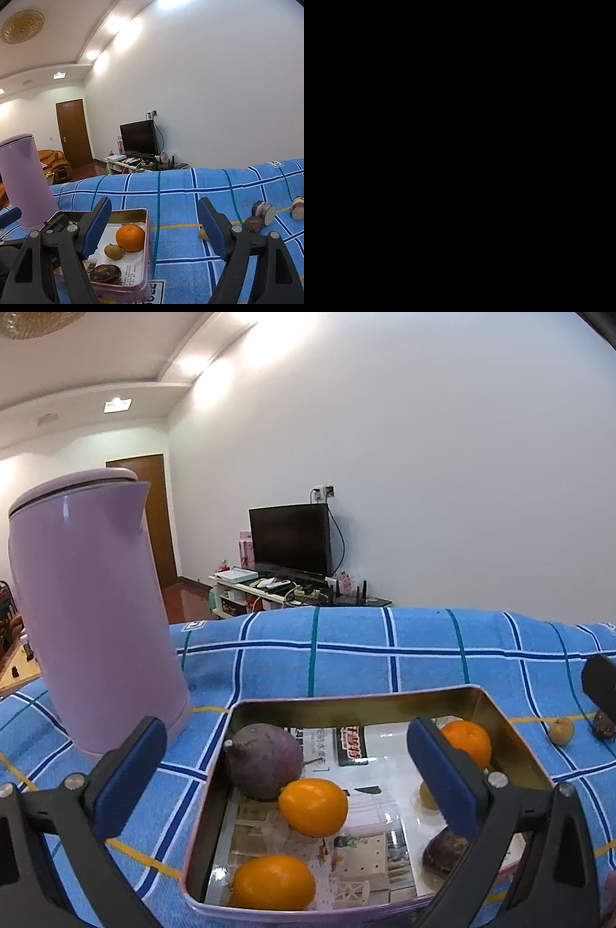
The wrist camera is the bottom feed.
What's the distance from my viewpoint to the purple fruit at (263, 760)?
15.0 centimeters.
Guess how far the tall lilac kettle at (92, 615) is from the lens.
15.5 centimeters.
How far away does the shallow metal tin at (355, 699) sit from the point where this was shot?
20.2 centimeters.
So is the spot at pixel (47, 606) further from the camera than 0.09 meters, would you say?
Yes.
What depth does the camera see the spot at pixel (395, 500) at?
136.5 centimeters.
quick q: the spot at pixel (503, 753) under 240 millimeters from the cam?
Yes.
